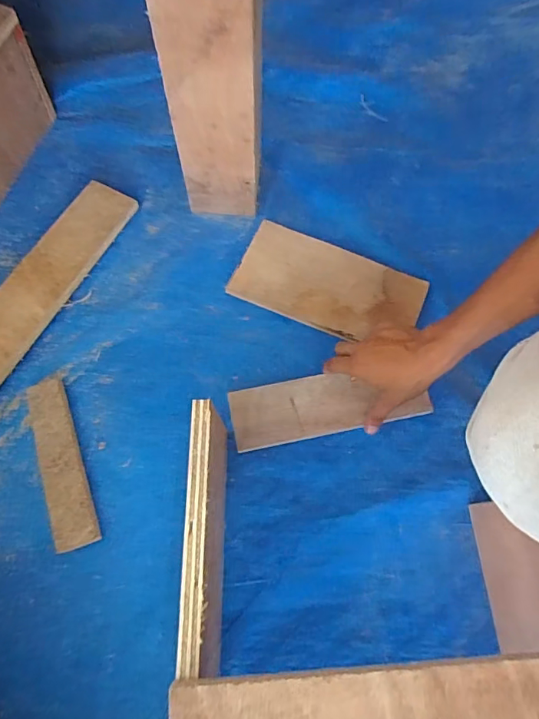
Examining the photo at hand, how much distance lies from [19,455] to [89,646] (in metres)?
0.24

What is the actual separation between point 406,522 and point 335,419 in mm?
151

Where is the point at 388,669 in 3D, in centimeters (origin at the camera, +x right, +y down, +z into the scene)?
(9.4, 24.4, 37.8)

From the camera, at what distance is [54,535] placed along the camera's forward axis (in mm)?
567

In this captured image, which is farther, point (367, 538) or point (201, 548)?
point (367, 538)

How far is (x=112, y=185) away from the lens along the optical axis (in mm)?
759

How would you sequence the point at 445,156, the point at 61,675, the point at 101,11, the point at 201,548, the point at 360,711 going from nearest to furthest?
the point at 360,711 → the point at 201,548 → the point at 61,675 → the point at 445,156 → the point at 101,11

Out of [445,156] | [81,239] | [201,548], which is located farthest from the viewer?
[445,156]

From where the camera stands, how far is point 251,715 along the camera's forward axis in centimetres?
36.9

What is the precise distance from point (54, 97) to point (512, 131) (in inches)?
31.04

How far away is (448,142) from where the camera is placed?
801mm

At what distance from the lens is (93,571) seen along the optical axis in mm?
573

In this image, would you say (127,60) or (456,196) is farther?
(127,60)

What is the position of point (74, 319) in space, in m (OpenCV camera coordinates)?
(-0.277, -0.057, 0.682)

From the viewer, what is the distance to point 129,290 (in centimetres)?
69.7

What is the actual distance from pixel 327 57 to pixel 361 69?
6.8 cm

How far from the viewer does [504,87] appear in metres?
0.85

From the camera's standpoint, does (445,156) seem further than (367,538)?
Yes

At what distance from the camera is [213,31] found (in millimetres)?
471

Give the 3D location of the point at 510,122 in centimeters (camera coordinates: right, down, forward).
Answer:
(42.0, -41.3, 82.7)

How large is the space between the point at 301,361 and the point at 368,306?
12.4 cm

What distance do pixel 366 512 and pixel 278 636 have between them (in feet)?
0.56

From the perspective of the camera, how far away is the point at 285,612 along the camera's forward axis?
55.6cm
